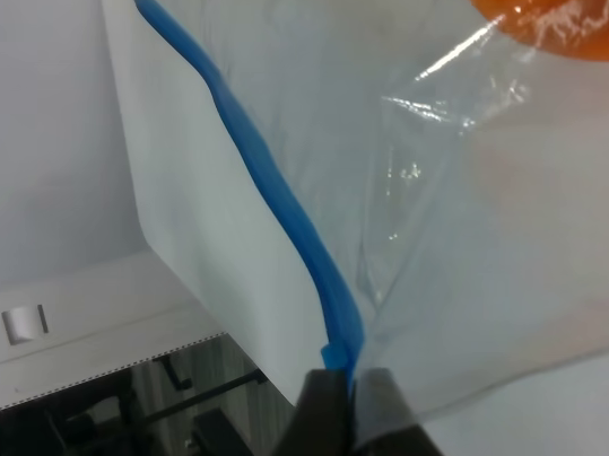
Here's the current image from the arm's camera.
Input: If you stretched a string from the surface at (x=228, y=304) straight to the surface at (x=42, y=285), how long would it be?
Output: 47.5 centimeters or so.
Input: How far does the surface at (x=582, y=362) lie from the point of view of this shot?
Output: It's about 22.5 centimeters away.
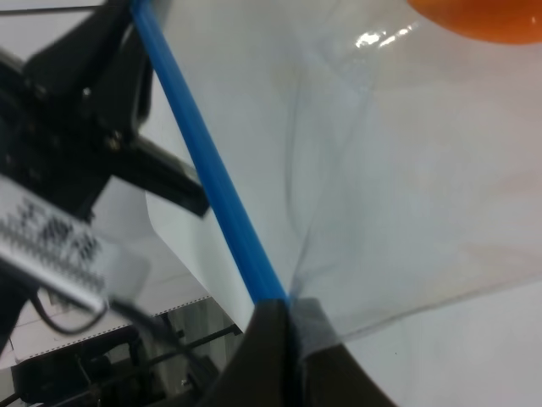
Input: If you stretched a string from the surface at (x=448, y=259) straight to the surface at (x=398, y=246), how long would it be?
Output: 3.5 centimeters or so.
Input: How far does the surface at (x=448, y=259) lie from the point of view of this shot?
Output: It's about 24.0 centimeters away.
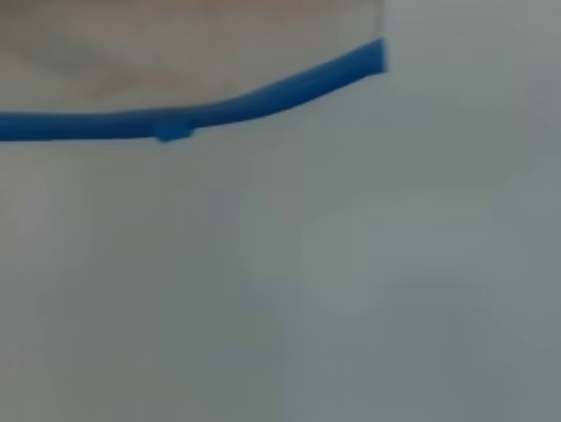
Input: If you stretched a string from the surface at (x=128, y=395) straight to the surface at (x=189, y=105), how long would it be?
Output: 9.8 centimeters or so.
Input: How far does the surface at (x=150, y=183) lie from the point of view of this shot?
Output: It's about 40.1 centimeters away.
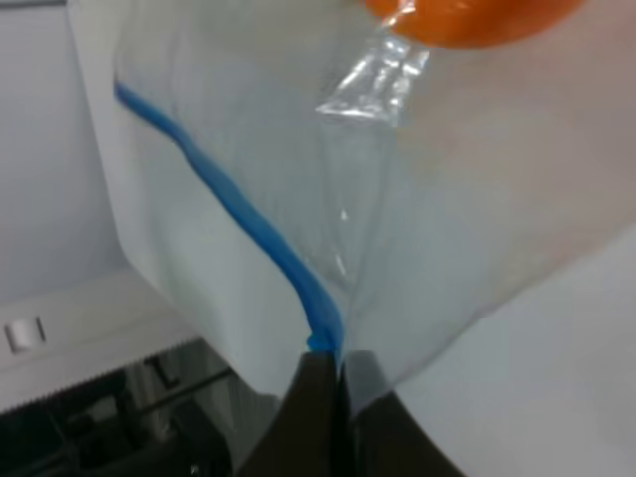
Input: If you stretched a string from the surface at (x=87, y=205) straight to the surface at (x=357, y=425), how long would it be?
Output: 79.0 centimeters or so.
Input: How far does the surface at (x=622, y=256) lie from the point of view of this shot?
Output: It's about 17.8 centimeters away.
